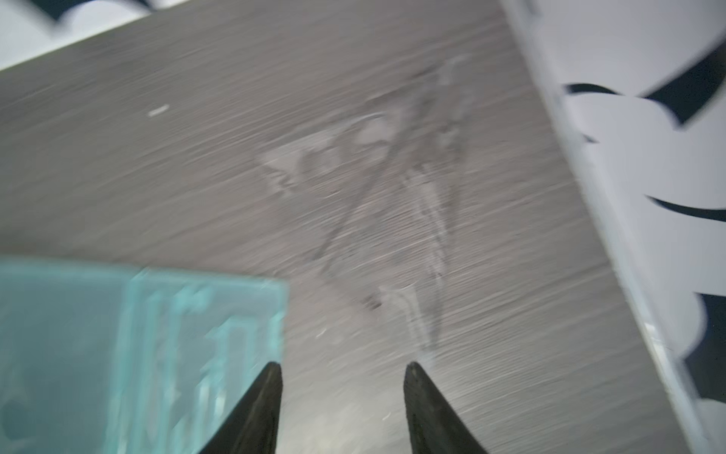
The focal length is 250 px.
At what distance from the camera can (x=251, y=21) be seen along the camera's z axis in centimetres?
28.7

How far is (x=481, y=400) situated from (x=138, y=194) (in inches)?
15.67

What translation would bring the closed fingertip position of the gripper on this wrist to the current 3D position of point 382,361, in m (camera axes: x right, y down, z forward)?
(0.030, 0.069, 0.151)

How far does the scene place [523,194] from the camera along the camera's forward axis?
25.6 cm

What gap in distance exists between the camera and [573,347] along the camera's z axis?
240 mm

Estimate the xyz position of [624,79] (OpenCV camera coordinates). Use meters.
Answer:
(0.283, -0.144, 0.262)

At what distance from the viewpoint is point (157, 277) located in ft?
0.860

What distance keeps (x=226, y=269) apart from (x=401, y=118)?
233mm

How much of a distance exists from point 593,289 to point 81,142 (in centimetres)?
55.3

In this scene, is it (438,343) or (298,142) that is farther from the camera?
(298,142)

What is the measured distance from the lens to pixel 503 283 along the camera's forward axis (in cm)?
24.8

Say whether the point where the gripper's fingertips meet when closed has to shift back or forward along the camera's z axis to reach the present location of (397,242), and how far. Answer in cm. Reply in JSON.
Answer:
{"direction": "forward", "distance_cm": 16.0}

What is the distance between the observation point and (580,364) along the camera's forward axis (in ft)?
0.783

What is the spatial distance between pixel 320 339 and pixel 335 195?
0.135 meters

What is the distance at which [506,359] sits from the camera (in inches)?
9.51

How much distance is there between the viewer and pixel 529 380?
23.9 centimetres

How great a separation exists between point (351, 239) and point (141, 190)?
0.231 m

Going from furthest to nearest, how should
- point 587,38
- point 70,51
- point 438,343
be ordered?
point 70,51 > point 587,38 > point 438,343

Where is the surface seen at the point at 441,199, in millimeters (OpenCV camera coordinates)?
(92, -28, 258)

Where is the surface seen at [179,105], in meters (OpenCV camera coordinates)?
(-0.188, -0.127, 0.280)

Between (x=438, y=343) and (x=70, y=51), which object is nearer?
(x=438, y=343)

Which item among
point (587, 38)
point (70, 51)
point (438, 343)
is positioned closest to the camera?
point (438, 343)

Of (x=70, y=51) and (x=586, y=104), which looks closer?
(x=586, y=104)

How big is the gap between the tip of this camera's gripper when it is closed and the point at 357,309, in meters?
0.158

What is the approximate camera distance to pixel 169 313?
0.258 meters

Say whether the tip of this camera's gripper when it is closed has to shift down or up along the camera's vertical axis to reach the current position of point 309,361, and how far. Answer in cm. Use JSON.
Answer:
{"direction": "down", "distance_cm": 7.0}

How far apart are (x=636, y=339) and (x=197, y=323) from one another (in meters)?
0.424
